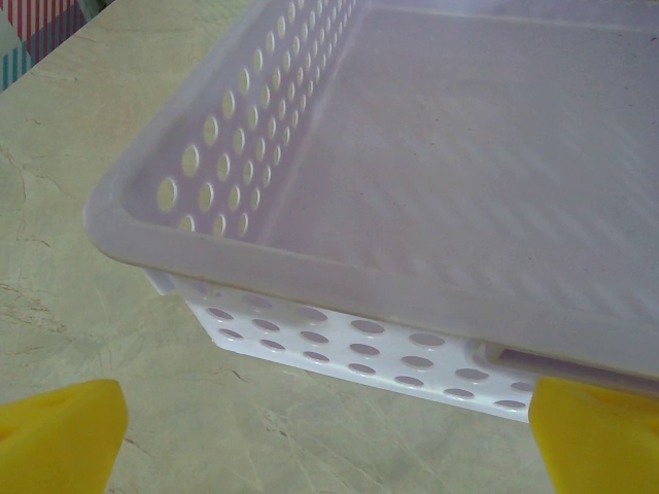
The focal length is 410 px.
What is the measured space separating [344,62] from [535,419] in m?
0.252

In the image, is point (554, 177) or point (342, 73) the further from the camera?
point (342, 73)

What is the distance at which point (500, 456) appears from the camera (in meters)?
0.131

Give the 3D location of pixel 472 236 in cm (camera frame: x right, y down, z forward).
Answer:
(6.8, -0.6, 18.4)

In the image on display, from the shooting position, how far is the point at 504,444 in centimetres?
13.3

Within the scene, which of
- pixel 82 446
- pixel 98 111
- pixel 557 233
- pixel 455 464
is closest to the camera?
pixel 82 446

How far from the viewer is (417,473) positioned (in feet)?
0.422

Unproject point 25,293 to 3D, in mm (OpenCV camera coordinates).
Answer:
(-129, 20, 174)

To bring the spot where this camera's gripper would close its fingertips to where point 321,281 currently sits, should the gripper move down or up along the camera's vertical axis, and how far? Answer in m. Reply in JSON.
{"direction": "up", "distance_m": 0.029}

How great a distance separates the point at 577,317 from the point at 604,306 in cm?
11.3

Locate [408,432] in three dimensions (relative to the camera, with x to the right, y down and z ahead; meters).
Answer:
(0.029, 0.062, 0.136)

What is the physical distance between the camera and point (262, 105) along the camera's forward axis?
0.167m

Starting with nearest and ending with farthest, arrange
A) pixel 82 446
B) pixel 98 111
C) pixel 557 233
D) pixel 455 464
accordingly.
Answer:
pixel 82 446 → pixel 455 464 → pixel 557 233 → pixel 98 111

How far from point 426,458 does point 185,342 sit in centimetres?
9.7

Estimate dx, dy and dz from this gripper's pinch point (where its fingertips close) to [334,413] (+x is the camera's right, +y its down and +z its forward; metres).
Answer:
(0.003, 0.022, 0.048)

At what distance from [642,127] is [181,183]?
25.5cm

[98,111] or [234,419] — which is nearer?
[234,419]

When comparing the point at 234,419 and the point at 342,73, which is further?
the point at 342,73

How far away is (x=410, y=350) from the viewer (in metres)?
0.111

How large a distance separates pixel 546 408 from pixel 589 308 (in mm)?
93

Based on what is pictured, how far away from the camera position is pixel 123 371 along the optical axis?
0.151m

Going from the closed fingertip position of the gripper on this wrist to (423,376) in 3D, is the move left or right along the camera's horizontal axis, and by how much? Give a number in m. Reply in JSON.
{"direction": "right", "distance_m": 0.030}

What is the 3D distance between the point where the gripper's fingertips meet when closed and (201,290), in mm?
46

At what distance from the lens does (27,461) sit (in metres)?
0.065

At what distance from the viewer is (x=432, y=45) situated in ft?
0.956

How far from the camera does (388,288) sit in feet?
0.257

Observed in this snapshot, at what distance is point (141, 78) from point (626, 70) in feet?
1.077
